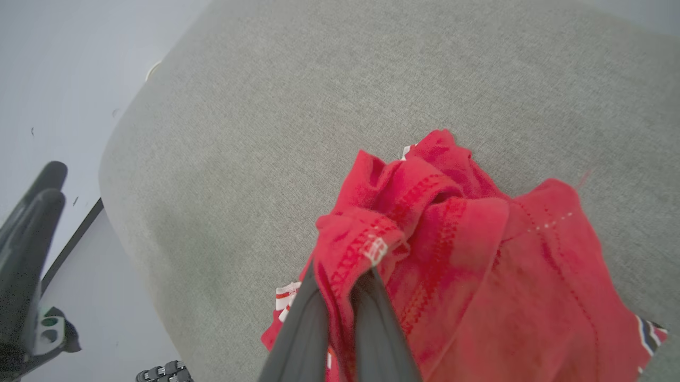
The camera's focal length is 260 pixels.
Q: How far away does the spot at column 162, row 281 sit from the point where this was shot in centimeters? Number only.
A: 26.8
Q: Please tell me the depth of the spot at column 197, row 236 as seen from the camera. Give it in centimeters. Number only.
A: 25.6
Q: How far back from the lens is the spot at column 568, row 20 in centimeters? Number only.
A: 19.6
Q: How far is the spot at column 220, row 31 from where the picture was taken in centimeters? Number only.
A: 34.1
